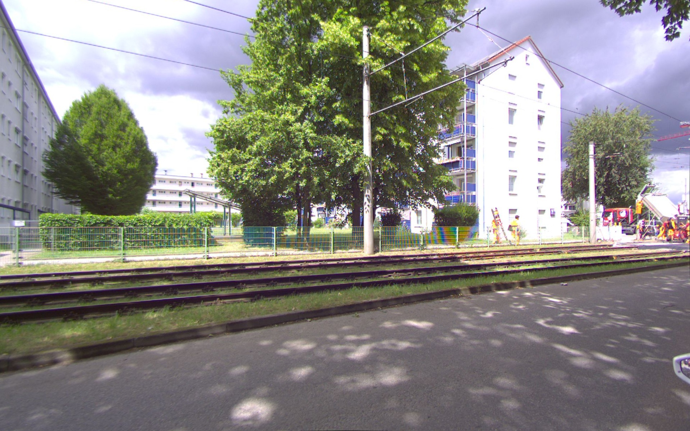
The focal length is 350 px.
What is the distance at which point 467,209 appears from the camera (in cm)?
2412

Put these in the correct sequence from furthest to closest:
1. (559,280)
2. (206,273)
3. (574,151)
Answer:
1. (574,151)
2. (206,273)
3. (559,280)

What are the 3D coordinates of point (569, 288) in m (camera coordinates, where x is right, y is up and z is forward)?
(4.66, -1.41, 7.42)

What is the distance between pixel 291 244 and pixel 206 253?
493 centimetres

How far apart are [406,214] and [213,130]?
2499cm

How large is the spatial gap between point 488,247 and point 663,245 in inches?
505

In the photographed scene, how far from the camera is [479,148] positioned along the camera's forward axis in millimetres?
29624

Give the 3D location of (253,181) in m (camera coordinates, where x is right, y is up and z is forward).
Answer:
(-4.12, 1.53, 15.52)

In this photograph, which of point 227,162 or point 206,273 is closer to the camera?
point 206,273

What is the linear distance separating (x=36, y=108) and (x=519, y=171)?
4853cm

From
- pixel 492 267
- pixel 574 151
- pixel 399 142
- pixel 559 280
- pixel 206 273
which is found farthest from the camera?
pixel 574 151

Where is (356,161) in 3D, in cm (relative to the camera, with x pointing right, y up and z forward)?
(40, 238, 1544)

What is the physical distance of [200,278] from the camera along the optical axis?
28.6 ft

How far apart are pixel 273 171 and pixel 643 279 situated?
13170mm

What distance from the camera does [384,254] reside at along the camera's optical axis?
14.5 m

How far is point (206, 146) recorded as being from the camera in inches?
670

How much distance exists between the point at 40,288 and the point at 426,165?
17.6 meters

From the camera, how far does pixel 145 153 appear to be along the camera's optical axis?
34.5 metres

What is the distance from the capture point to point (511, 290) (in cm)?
704

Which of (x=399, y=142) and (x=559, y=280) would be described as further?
(x=399, y=142)

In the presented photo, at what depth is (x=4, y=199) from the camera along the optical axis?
82.2 feet

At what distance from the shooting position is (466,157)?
2944 centimetres

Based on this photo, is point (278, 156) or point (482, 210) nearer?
point (278, 156)
